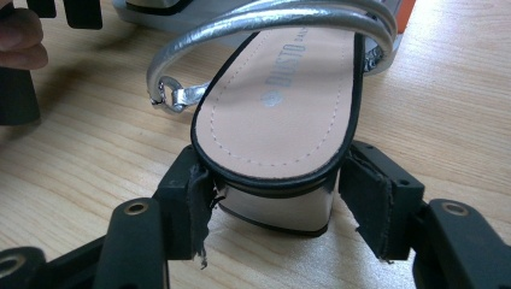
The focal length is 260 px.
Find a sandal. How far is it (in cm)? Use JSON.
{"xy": [275, 117], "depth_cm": 7.2}
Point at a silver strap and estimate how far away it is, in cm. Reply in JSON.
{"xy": [263, 15], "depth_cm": 6.2}
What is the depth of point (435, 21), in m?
0.180
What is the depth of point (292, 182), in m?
0.061
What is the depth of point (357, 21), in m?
0.065
